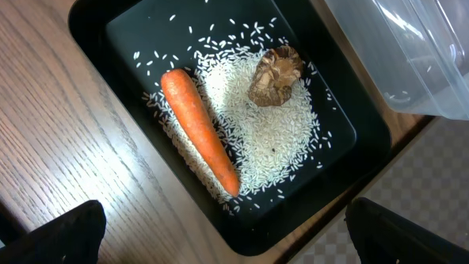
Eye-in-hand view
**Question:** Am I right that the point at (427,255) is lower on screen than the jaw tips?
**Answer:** Yes.

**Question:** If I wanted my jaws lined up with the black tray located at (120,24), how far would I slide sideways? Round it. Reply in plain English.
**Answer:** The left/right displacement of the black tray located at (120,24) relative to the tool tip is 10 centimetres left.

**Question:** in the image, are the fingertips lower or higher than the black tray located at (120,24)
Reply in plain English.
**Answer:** The fingertips are lower in the image.

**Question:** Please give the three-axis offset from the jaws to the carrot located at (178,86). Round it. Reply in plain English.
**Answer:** The three-part move needed to put the fingertips on the carrot located at (178,86) is 4 centimetres left, 0 centimetres up and 15 centimetres forward.

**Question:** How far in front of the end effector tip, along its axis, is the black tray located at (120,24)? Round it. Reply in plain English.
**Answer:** The forward distance from the fingertips along the gripper's axis to the black tray located at (120,24) is 19 centimetres.

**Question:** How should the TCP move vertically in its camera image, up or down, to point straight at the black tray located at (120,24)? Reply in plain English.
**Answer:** Judging by the wrist camera, the tool tip reaches alignment with the black tray located at (120,24) by moving up.

